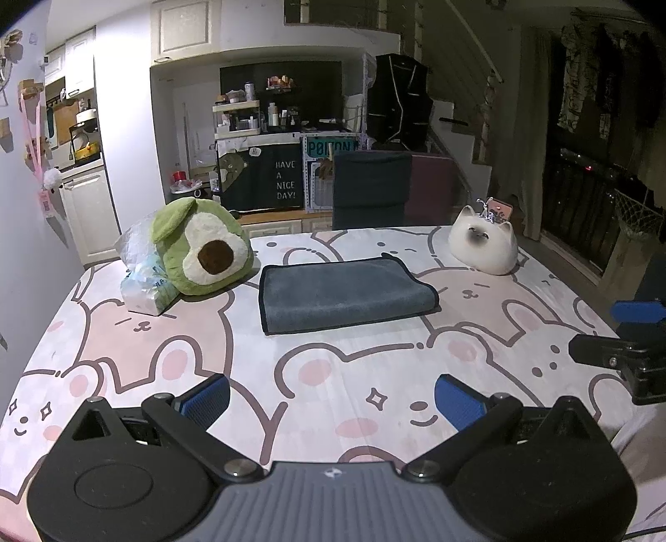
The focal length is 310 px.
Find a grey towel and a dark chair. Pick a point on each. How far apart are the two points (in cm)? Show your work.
Grey towel: pixel (344, 294), depth ≈ 54.1 cm
Dark chair: pixel (371, 190), depth ≈ 133.8 cm
Difference across the image ≈ 52.3 cm
Depth difference = 133.8 − 54.1 = 79.7 cm
Straight-line distance = √(difference across the image² + depth difference²) = √(52.3² + 79.7²) = 95.3 cm
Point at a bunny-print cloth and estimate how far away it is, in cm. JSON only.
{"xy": [375, 375], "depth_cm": 41.2}
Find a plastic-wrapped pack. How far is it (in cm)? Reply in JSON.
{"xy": [142, 275], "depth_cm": 47.6}
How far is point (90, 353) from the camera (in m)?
0.416
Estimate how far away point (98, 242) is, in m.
1.951
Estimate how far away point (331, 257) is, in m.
0.669
